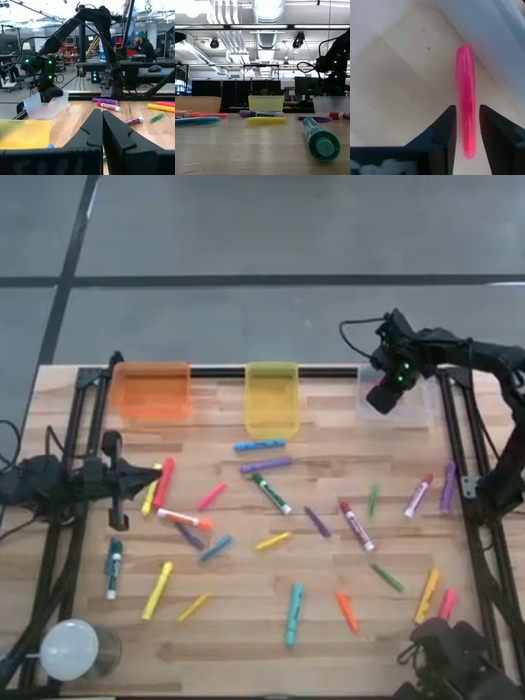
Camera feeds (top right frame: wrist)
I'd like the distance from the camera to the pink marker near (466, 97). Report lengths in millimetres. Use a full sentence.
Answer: From where the picture was taken, the pink marker near (466, 97) is about 122 mm away.
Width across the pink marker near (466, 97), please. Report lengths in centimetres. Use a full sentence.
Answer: The width across the pink marker near (466, 97) works out to 1.3 cm.
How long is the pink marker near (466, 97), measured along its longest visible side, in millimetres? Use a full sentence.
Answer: The actual length of the pink marker near (466, 97) is close to 91 mm.
